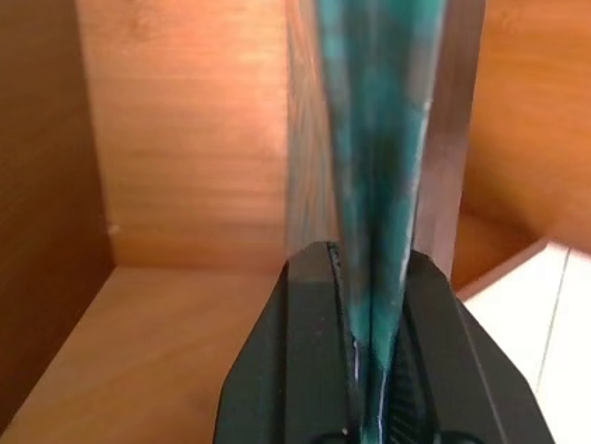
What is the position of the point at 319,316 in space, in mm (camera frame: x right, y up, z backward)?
(3, -12, -70)

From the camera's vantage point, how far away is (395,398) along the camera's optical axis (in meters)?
0.070

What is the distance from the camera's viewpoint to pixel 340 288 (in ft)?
0.247

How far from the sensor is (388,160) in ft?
0.235

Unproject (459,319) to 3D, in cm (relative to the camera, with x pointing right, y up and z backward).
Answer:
(2.1, -1.3, -7.1)

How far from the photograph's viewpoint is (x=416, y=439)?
63mm

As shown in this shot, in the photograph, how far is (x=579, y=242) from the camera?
0.284m

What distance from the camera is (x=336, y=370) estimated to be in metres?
0.065

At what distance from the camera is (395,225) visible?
72mm

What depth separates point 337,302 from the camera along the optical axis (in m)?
0.073

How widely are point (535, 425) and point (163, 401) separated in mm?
197

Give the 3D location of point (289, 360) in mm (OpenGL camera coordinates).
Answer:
(-1, -16, -66)

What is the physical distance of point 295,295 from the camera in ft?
0.240
